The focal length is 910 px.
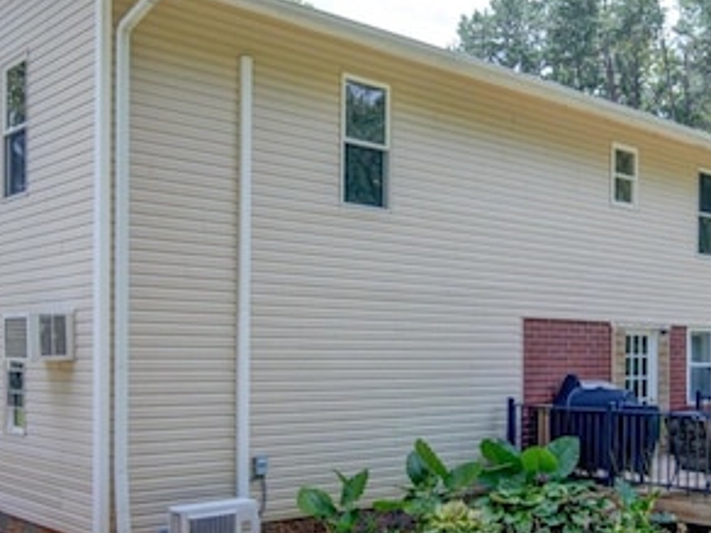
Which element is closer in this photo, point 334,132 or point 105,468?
point 105,468

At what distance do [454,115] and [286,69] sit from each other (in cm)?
219

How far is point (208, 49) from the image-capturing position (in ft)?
26.1

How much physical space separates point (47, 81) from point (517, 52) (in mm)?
32503

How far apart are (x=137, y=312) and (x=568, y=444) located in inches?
165

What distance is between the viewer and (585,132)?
1138cm

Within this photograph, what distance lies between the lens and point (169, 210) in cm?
760

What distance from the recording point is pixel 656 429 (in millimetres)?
8655

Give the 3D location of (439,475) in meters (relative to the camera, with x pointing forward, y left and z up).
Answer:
(8.19, -0.77, -1.92)

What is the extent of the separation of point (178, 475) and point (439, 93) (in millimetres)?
4809

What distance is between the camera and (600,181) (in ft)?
37.8

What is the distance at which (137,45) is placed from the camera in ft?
24.8

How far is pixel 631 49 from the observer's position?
34784 millimetres

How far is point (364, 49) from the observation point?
29.7ft

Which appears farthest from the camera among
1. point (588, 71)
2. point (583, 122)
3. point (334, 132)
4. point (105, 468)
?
point (588, 71)

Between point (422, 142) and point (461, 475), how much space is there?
349 centimetres

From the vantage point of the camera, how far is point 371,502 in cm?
870

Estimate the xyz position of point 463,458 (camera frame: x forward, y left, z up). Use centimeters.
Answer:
(961, -117, -207)

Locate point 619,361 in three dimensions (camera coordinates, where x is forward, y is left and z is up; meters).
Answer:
(11.45, -3.37, -1.22)

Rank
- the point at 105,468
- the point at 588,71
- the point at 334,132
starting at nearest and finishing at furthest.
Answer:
the point at 105,468 → the point at 334,132 → the point at 588,71

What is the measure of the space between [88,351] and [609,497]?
4743 mm

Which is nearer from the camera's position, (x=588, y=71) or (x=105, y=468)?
(x=105, y=468)
